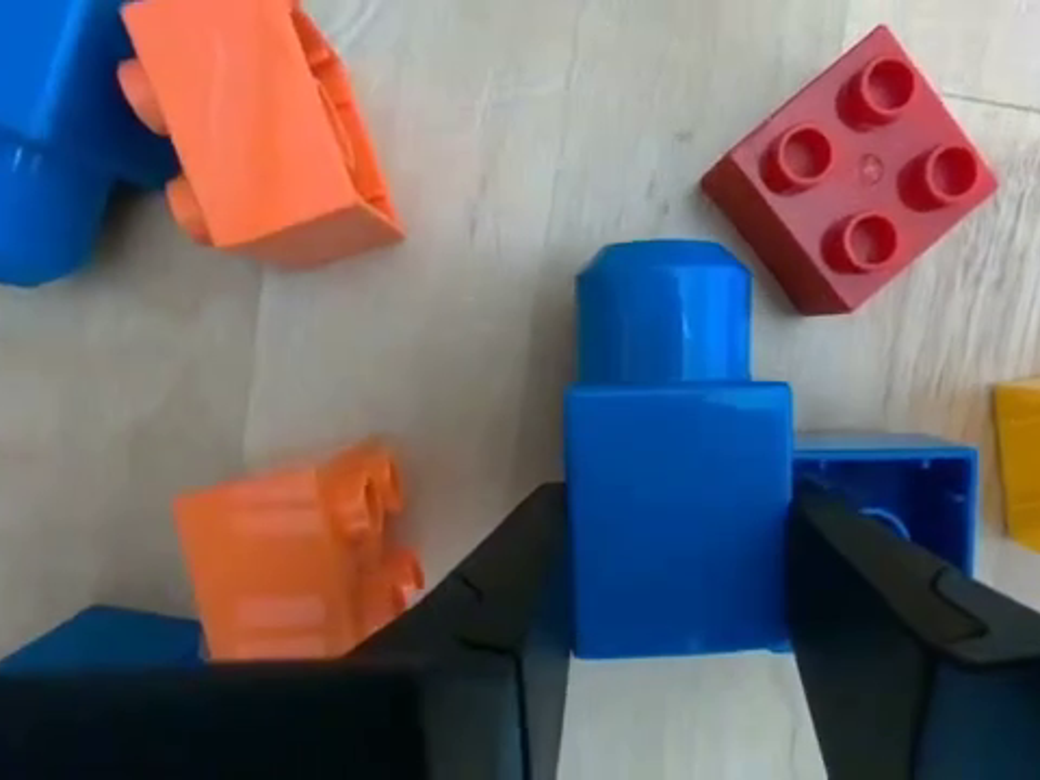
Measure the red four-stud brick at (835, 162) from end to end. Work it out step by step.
Actual size ≈ 3.1 cm
Edges: (785, 101), (915, 258)
Size in pixels = √((915 − 785)² + (258 − 101)²) = 204 px
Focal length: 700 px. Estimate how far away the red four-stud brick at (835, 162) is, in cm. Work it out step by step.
Depth = focal length × actual size ÷ size in pixels = 700 × 3.1 ÷ 204 = 10.6 cm
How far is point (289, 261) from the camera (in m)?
0.106
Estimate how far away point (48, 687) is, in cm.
3.6
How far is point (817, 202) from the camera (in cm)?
10.5
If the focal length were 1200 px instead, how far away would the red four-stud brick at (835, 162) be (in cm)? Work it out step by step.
Depth = focal length × actual size ÷ size in pixels = 1200 × 3.1 ÷ 204 = 18.2 cm
